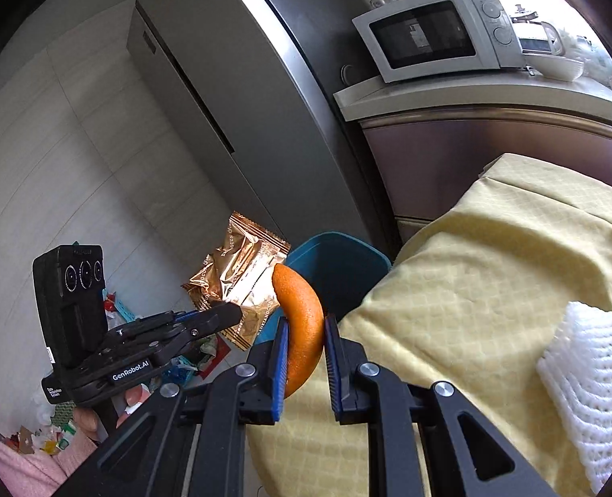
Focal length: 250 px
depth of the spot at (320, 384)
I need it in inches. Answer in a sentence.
In camera coordinates, the spot at (320, 384) has a depth of 6.2 in.
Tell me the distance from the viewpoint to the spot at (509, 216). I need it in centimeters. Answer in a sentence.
In camera coordinates, the spot at (509, 216) has a depth of 16.7 cm.
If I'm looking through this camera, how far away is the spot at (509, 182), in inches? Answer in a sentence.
Relative to the camera, the spot at (509, 182) sits at a depth of 8.1 in.
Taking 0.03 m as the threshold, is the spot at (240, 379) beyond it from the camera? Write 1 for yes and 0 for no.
1
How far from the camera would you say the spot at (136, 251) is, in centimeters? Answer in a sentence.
The z-distance from the camera to the spot at (136, 251) is 110.6 cm.
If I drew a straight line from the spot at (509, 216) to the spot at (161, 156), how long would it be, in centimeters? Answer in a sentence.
The spot at (509, 216) and the spot at (161, 156) are 142.0 cm apart.
